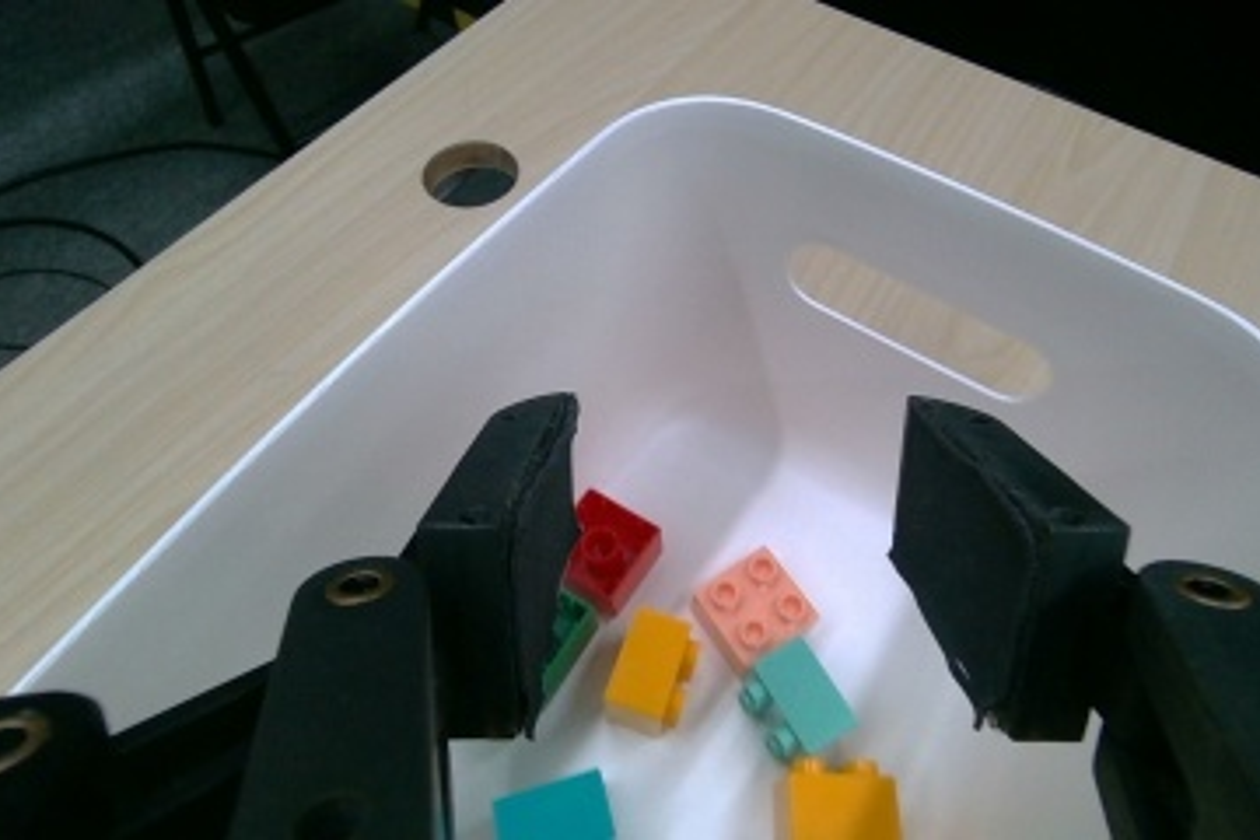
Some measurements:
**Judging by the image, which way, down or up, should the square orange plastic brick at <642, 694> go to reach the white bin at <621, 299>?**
Up.

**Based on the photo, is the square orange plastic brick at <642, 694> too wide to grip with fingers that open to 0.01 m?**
Yes.

